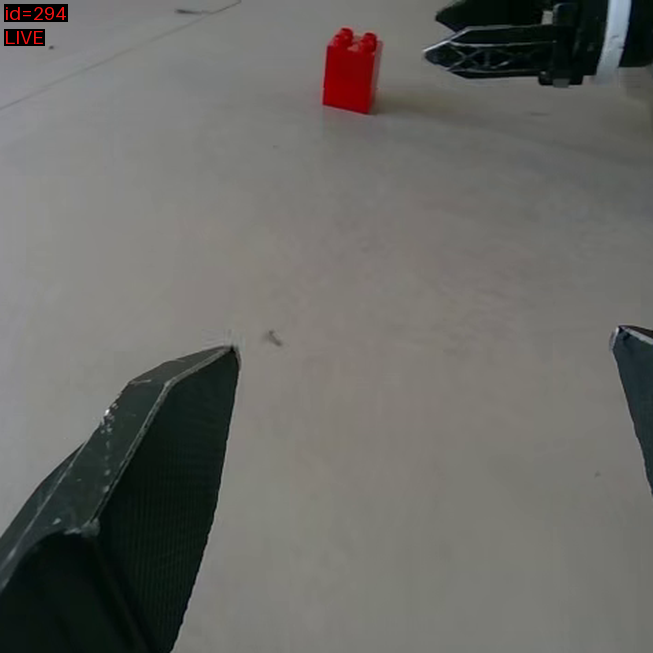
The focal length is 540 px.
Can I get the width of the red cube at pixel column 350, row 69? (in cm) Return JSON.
{"answer_cm": 3.4}
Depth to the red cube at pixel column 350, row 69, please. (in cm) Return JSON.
{"answer_cm": 34.0}
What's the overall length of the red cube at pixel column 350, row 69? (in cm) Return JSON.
{"answer_cm": 4.8}
